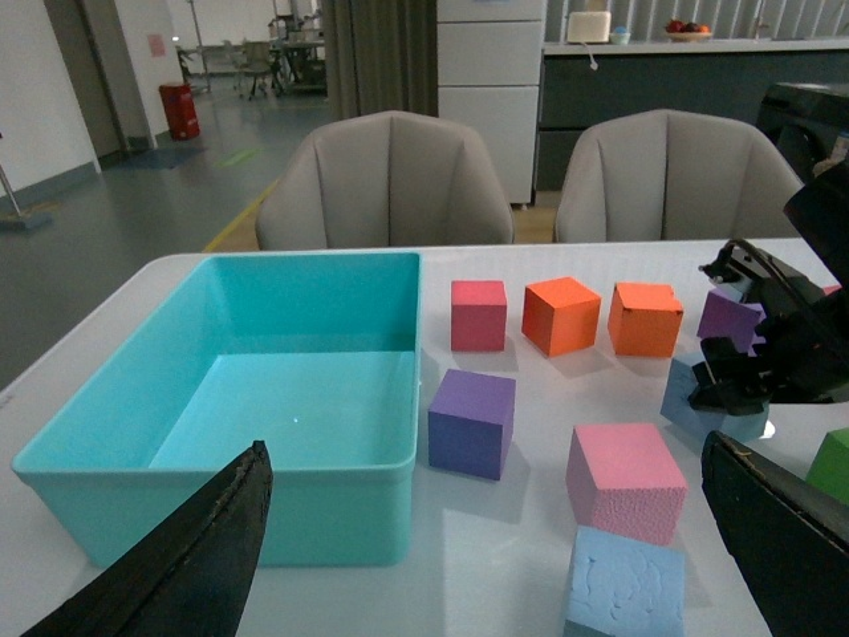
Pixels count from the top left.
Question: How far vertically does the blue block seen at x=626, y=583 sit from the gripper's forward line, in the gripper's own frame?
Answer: Down 18.5 cm

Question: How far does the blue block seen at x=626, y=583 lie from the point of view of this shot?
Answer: About 27.5 cm

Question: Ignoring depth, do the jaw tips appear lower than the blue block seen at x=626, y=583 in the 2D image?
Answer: No

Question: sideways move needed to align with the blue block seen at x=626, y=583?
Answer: Right 9.7 cm

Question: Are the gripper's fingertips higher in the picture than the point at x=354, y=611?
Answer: Yes

